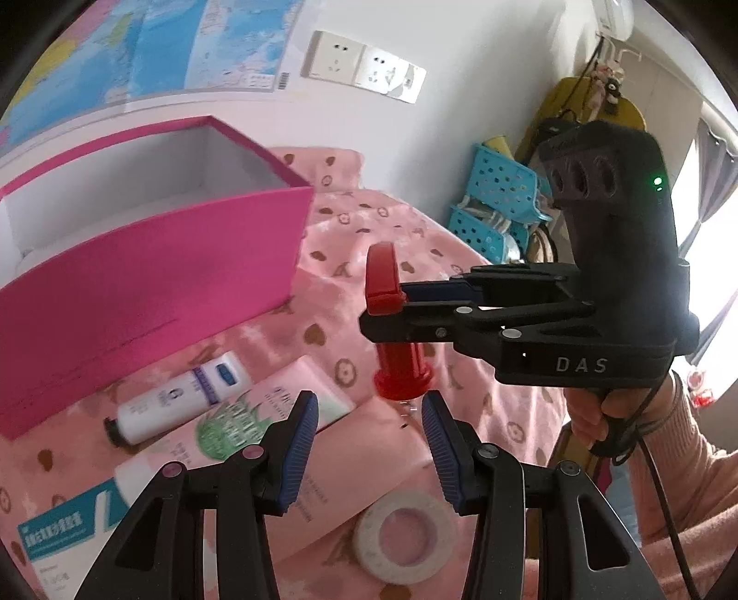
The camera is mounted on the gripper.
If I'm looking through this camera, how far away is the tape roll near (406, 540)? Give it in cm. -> ~13 cm
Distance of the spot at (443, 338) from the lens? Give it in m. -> ~0.11 m
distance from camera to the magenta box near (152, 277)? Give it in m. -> ~0.12 m
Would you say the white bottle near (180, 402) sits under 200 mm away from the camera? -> yes
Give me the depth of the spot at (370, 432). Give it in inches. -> ~6 in
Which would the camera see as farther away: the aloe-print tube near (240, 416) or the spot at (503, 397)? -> the spot at (503, 397)
